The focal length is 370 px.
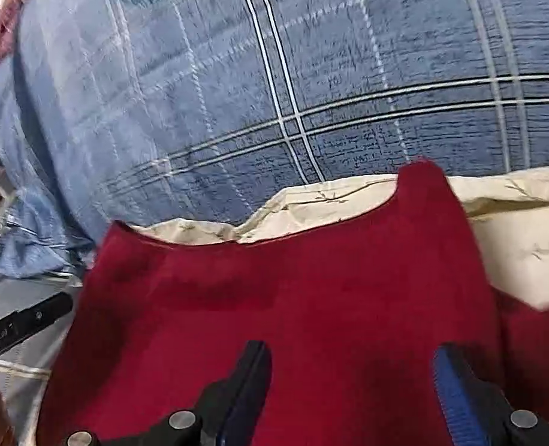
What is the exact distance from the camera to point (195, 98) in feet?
1.010

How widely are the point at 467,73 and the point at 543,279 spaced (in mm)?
135

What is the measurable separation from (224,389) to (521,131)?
226mm

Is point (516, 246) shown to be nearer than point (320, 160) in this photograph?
Yes

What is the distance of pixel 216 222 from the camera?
0.363 meters

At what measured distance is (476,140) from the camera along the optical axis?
0.700 ft

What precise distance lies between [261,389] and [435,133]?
0.202 m

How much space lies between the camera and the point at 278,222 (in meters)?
0.299

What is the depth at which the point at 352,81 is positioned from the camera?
0.238m

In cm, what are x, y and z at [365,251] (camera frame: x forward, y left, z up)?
(19.3, -4.9, -1.5)

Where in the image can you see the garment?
(318, 321)

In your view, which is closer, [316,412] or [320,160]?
[316,412]

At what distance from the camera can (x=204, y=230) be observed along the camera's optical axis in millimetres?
369

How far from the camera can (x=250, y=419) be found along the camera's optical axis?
0.278 feet

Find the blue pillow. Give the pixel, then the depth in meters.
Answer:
[402,21], 0.203 meters

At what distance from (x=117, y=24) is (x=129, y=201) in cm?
19.8

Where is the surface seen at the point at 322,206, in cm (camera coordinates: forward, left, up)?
(27.3, -3.6, 1.2)

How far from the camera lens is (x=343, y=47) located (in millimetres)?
231

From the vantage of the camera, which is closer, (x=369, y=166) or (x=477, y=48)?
(x=477, y=48)
